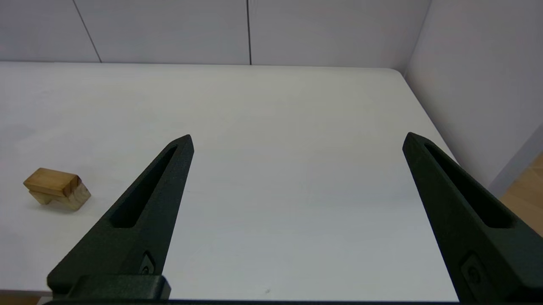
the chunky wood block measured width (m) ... 0.038
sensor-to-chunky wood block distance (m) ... 0.349
